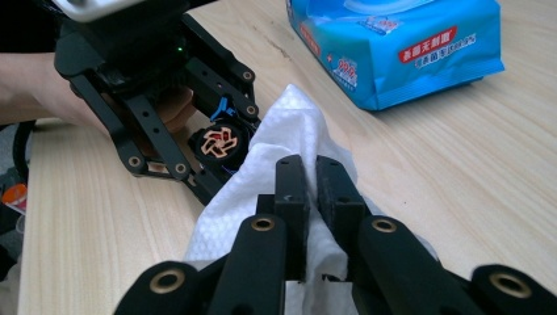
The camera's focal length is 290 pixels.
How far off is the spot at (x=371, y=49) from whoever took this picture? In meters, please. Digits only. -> 0.204
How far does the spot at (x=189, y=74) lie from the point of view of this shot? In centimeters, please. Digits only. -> 16.5
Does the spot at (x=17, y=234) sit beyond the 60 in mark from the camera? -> no
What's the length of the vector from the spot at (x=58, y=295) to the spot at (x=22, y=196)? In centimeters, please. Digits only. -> 105.6
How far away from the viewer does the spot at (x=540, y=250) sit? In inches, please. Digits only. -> 6.3
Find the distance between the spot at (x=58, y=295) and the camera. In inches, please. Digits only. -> 6.8
